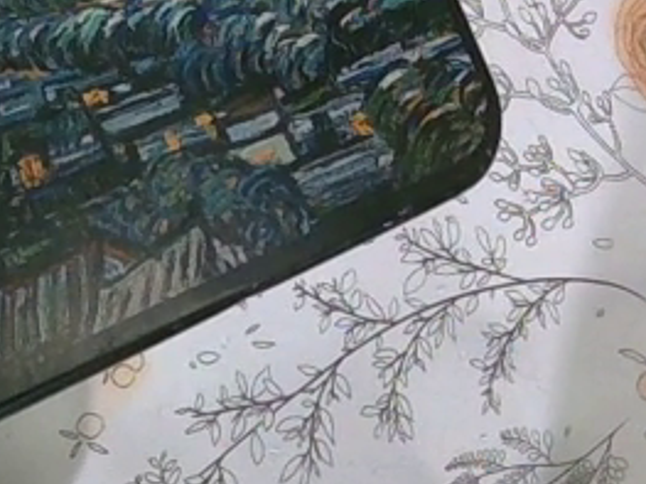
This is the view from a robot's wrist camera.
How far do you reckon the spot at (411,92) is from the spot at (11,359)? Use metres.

0.073 meters

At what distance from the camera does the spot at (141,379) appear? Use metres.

0.214 meters

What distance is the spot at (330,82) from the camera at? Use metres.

0.144 meters

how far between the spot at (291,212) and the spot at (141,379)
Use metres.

0.090 meters

